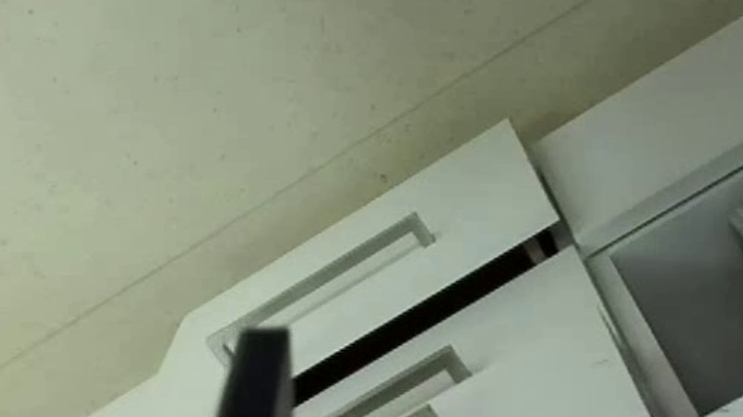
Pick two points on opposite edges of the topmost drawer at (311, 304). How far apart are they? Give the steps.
Physical size ≈ 42.9 cm
Edges: (184, 382), (533, 170)
Size in the image = sqrt((533 - 184)^2 + (382 - 170)^2) = 408 px
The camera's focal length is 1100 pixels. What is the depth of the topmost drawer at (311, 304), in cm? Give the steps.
Distance from the camera = focal length * physical size / size in the image = 1100 * 42.9 / 408 = 115.7 cm
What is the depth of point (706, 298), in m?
0.985
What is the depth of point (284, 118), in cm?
147.8
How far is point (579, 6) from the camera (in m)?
1.416
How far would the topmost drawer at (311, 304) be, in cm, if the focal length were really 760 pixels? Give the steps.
Distance from the camera = focal length * physical size / size in the image = 760 * 42.9 / 408 = 79.9 cm
